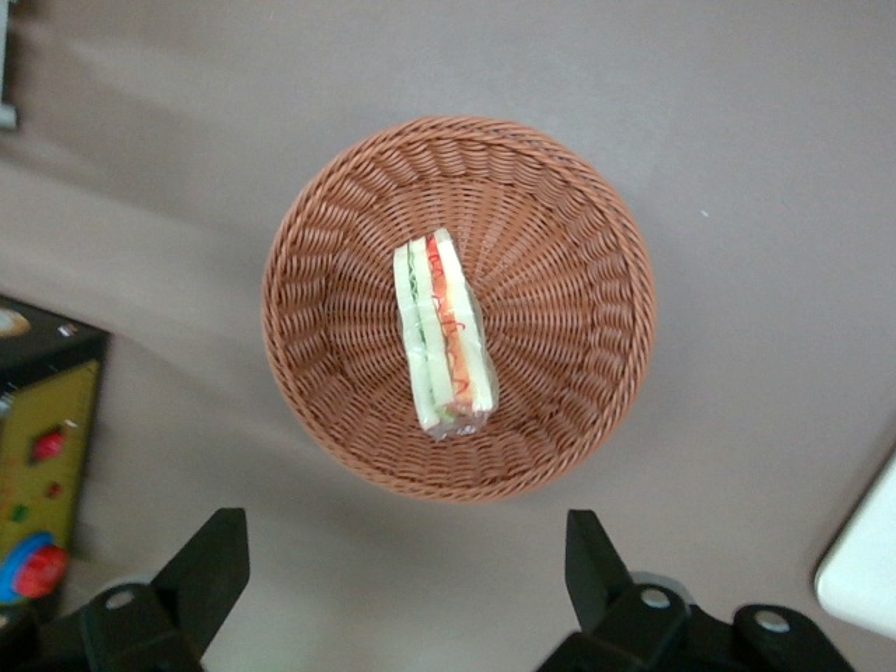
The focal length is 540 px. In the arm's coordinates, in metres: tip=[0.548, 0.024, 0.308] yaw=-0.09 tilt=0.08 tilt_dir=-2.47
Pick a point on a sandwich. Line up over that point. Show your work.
Sandwich: pixel (445, 336)
Where the gripper would land: (450, 354)
Gap right in the picture ≈ -0.004 m
Gap up in the picture ≈ 0.010 m
Picture right, in the arm's axes = (cos(yaw), sin(yaw)) = (cos(-0.09), sin(-0.09)) = (0.996, -0.090)
Picture up, in the arm's axes = (-sin(yaw), cos(yaw)) = (0.090, 0.996)
Move = gap right × picture right + gap up × picture up = -0.004 × (0.996, -0.090) + 0.010 × (0.090, 0.996) = (-0.003, 0.010) m
Goal = tip + move = (0.548, 0.024) + (-0.003, 0.010) = (0.545, 0.034) m
Distance to move = √((-0.003)² + 0.010²) = 0.010 m
Already lined up (within 0.02 m)? 0.010 < 0.02, so yes
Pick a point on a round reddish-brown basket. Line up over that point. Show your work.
Round reddish-brown basket: pixel (322, 252)
Where the gripper would land: (450, 354)
Gap right in the picture ≈ -0.106 m
Gap up in the picture ≈ 0.062 m
Picture right, in the arm's axes = (cos(yaw), sin(yaw)) = (cos(-0.09), sin(-0.09)) = (0.996, -0.090)
Picture up, in the arm's axes = (-sin(yaw), cos(yaw)) = (0.090, 0.996)
Move = gap right × picture right + gap up × picture up = -0.106 × (0.996, -0.090) + 0.062 × (0.090, 0.996) = (-0.100, 0.071) m
Goal = tip + move = (0.548, 0.024) + (-0.100, 0.071) = (0.448, 0.095) m
Distance to move = √((-0.100)² + 0.071²) = 0.123 m
Already lined up (within 0.02 m)? 0.123 ≥ 0.02, so no
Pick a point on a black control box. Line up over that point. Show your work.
Black control box: pixel (44, 462)
Where the gripper would land: (450, 354)
Gap right in the picture ≈ -0.335 m
Gap up in the picture ≈ -0.103 m
Picture right, in the arm's axes = (cos(yaw), sin(yaw)) = (cos(-0.09), sin(-0.09)) = (0.996, -0.090)
Picture up, in the arm's axes = (-sin(yaw), cos(yaw)) = (0.090, 0.996)
Move = gap right × picture right + gap up × picture up = -0.335 × (0.996, -0.090) + (-0.103) × (0.090, 0.996) = (-0.343, -0.072) m
Goal = tip + move = (0.548, 0.024) + (-0.343, -0.072) = (0.205, -0.048) m
Distance to move = √((-0.343)² + (-0.072)²) = 0.350 m
Already lined up (within 0.02 m)? 0.350 ≥ 0.02, so no
